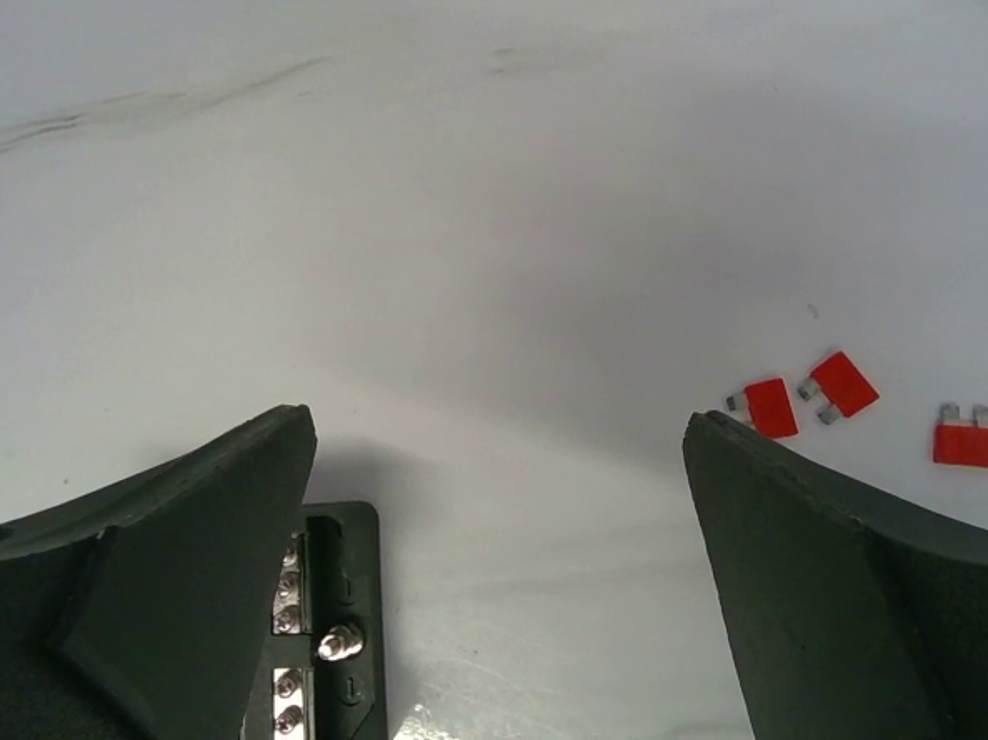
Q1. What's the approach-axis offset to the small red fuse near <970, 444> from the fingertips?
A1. 24 mm.

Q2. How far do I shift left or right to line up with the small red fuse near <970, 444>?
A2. Right: 149 mm.

